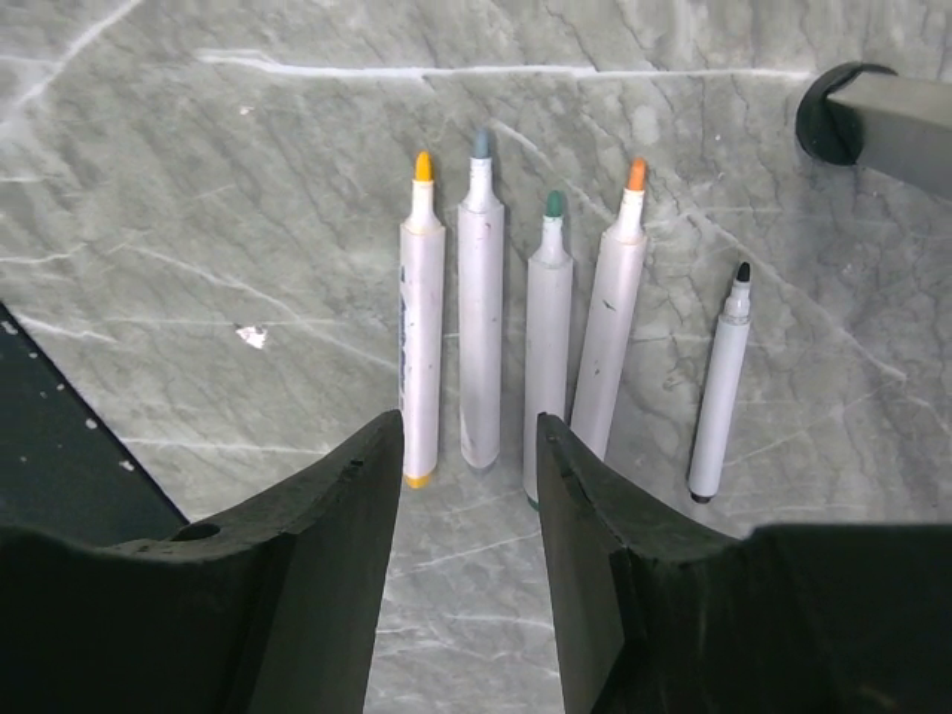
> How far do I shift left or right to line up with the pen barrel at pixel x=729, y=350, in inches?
right: 3.0 inches
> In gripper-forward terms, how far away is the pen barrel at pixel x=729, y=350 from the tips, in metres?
0.031 metres
